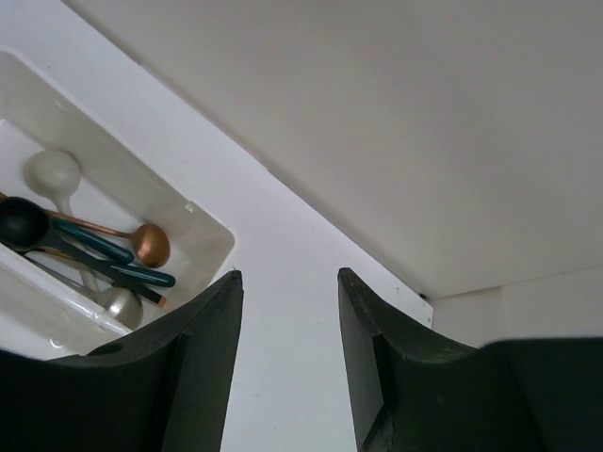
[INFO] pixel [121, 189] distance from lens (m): 0.40
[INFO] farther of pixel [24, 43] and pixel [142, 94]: pixel [142, 94]
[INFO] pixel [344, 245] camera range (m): 0.63
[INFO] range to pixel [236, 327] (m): 0.14
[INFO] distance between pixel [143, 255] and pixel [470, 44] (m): 0.40
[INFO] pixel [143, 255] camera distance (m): 0.40
